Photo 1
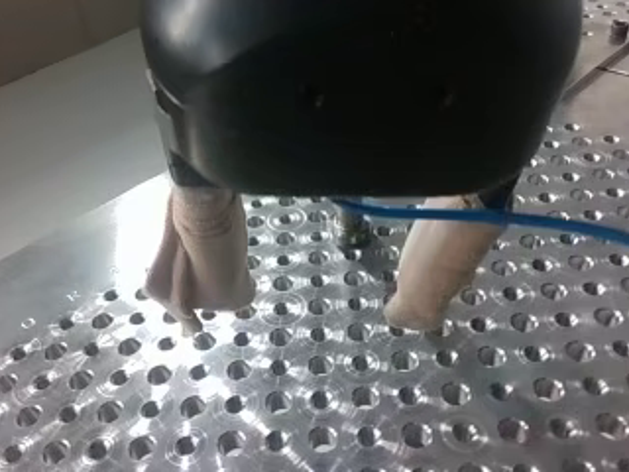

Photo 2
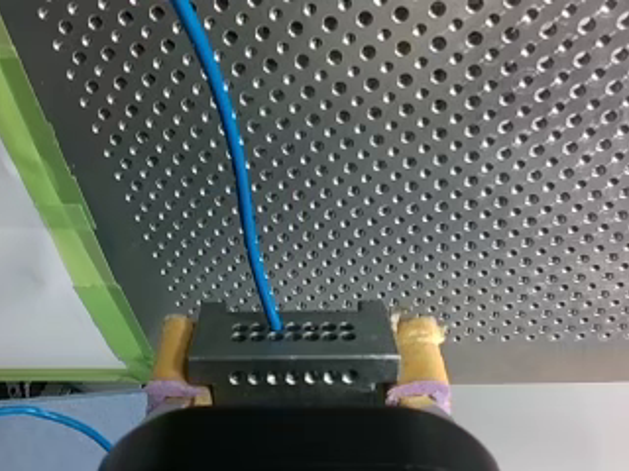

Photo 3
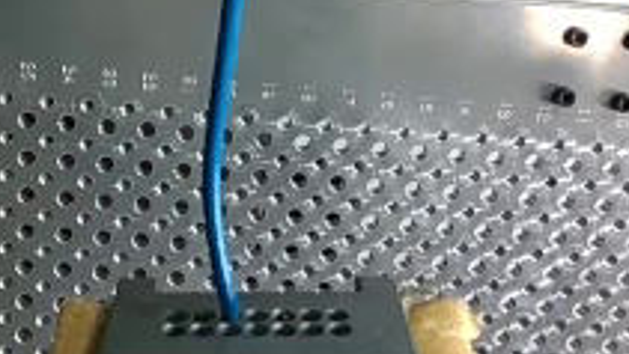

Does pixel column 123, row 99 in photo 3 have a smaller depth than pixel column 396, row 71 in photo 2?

No

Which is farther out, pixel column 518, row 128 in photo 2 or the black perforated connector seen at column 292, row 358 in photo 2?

Pixel column 518, row 128 in photo 2

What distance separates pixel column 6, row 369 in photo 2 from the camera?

63.5 cm

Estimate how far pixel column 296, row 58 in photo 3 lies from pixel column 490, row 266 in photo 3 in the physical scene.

15.4 cm

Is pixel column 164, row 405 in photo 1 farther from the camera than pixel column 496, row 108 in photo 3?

No

